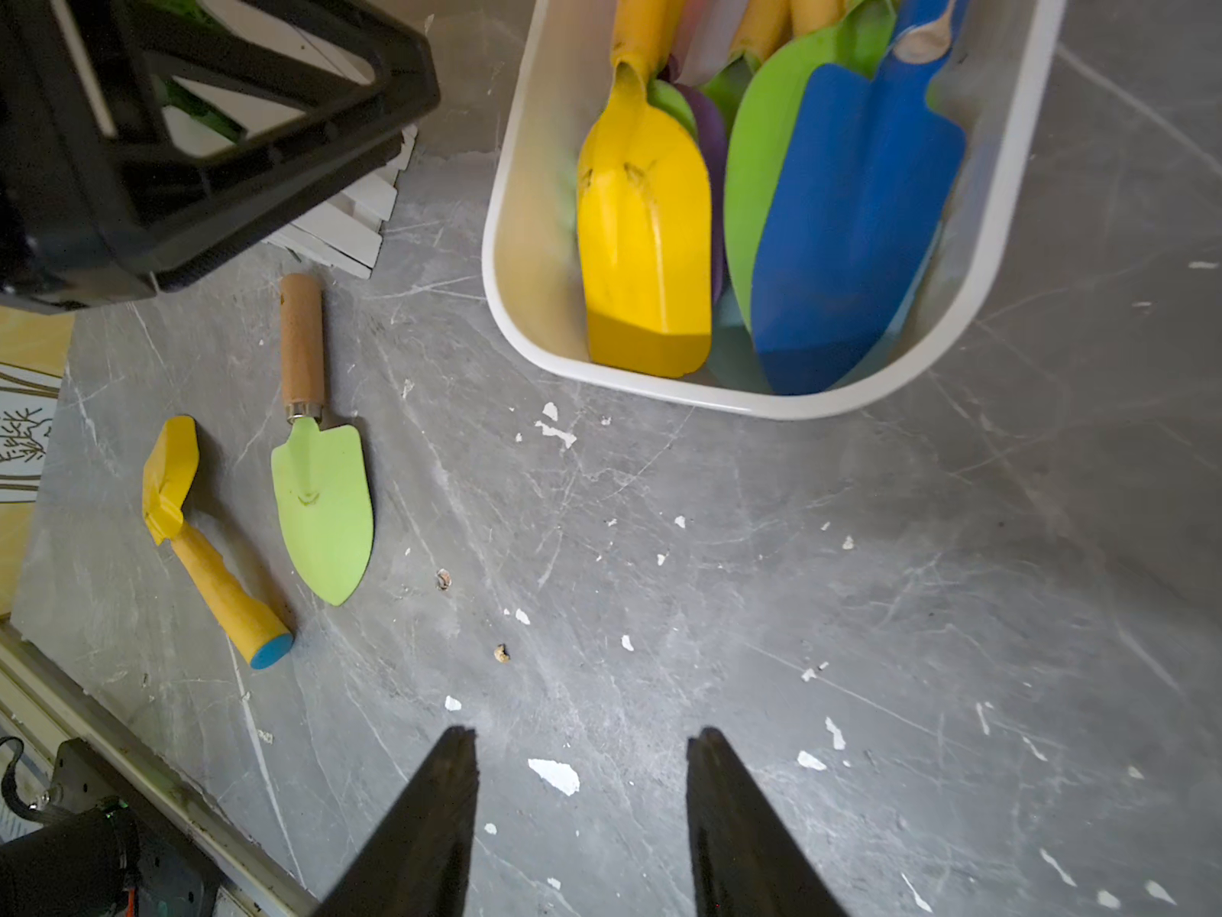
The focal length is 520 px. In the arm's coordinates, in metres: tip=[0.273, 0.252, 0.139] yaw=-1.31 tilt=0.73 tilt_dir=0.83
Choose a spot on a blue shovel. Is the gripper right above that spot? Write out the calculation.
Blue shovel: at (855, 221)
Where the gripper would land: (711, 634)
Error right in the picture: about 0.057 m
Error up in the picture: about 0.133 m
Picture right, in the arm's axes = (cos(yaw), sin(yaw)) = (cos(-1.31), sin(-1.31)) = (0.258, -0.966)
Picture up, in the arm's axes = (-sin(yaw), cos(yaw)) = (0.966, 0.258)
Move = error right * picture right + error up * picture up = 0.057 * (0.258, -0.966) + 0.133 * (0.966, 0.258) = (0.143, -0.021) m
Target = tip + move = (0.273, 0.252) + (0.143, -0.021) = (0.416, 0.231) m
Length of the move = sqrt(0.143^2 + (-0.021)^2) = 0.145 m
Lined up (within 0.02 m)? 0.145 >= 0.02, so no
